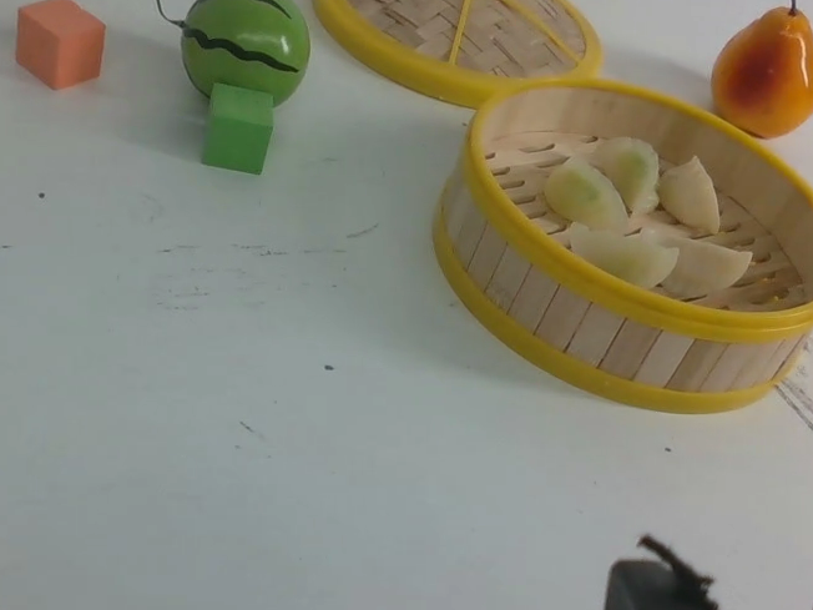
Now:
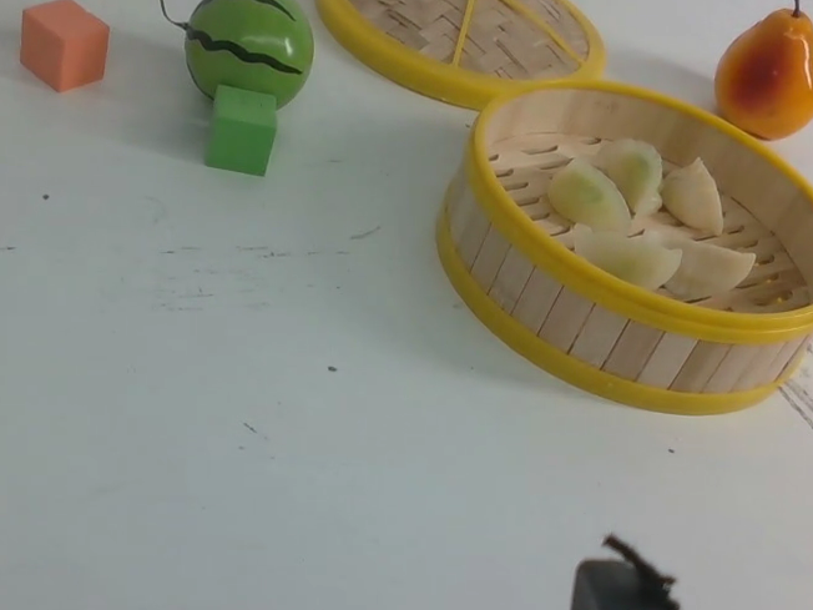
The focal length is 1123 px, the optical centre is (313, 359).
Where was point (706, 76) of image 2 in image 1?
[702, 74]
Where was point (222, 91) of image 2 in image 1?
[218, 89]
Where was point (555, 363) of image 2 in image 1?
[552, 362]
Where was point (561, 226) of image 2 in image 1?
[558, 224]
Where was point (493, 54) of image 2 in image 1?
[489, 52]
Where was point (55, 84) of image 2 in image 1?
[51, 82]
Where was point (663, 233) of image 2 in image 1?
[660, 232]
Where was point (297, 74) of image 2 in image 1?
[293, 72]
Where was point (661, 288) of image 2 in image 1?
[657, 287]
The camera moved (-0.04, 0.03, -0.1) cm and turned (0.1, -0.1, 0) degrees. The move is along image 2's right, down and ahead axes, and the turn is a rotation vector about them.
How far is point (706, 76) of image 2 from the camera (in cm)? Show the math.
In image 1: (702, 74)
Lens distortion: small
Without the rotation = (702, 74) rotated by (-0.1, 0.1, 0) degrees = (704, 76)
Disparity in x = 704 − 706 = -2 px, too small to triangulate
Estimated depth ≈ 91.0 cm
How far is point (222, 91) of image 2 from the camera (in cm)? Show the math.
In image 1: (218, 89)
Lens distortion: small
Without the rotation = (218, 89) rotated by (-0.1, 0.1, 0) degrees = (220, 91)
Disparity in x = 220 − 222 = -2 px, too small to triangulate
Estimated depth ≈ 64.3 cm
